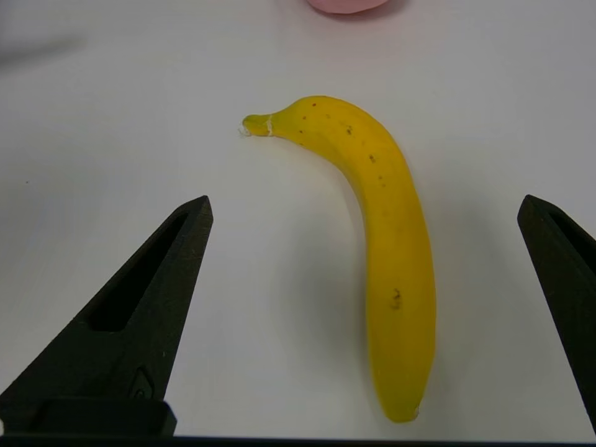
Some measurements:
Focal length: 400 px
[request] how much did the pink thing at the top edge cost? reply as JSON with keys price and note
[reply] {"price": null, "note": "can't tell the price from a photo"}
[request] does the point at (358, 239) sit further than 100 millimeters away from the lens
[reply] yes
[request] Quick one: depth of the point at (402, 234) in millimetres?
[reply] approx. 199 millimeters
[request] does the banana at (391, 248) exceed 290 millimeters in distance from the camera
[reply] no
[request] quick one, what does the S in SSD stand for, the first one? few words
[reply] solid
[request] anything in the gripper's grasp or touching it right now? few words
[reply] nothing, as far as I can see
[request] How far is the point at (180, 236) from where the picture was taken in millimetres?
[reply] approx. 100 millimeters
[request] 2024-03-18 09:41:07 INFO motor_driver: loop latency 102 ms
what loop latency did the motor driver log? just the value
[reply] 102 ms
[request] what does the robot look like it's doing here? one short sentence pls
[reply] It seems to be lining up to pick up the banana.
